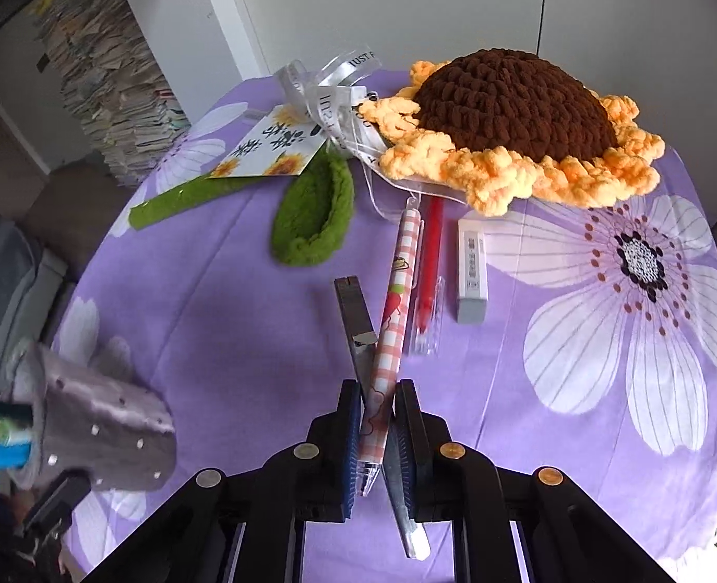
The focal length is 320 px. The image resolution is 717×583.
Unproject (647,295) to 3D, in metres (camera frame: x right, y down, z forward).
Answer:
(0.190, 0.000, 0.149)

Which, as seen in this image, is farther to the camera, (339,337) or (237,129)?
(237,129)

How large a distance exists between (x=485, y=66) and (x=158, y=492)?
1.080 feet

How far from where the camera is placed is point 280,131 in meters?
0.229

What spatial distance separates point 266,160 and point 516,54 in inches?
7.32

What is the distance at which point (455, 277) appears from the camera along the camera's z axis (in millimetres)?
178

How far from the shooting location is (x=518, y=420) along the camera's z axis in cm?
13.6

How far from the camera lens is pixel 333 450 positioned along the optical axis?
7.9 centimetres

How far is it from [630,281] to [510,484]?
177 millimetres

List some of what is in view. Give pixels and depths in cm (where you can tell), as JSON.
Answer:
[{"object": "pink checked pen", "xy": [392, 315], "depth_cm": 12.7}, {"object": "red pen", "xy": [431, 273], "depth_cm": 16.9}, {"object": "crocheted sunflower", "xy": [520, 121], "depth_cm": 13.8}, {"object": "white eraser", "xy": [472, 268], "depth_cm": 16.8}, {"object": "pot", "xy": [102, 430]}]

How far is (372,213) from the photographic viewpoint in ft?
0.689

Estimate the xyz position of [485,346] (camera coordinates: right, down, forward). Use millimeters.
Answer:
(66, 28, 157)

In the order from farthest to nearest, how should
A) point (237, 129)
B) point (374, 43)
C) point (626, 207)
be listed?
point (374, 43), point (237, 129), point (626, 207)

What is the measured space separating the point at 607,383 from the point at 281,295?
0.651 ft

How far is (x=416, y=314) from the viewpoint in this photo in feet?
0.526

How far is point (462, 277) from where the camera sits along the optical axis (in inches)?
6.56

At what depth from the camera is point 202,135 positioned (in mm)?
319

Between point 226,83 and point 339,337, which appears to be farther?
point 226,83
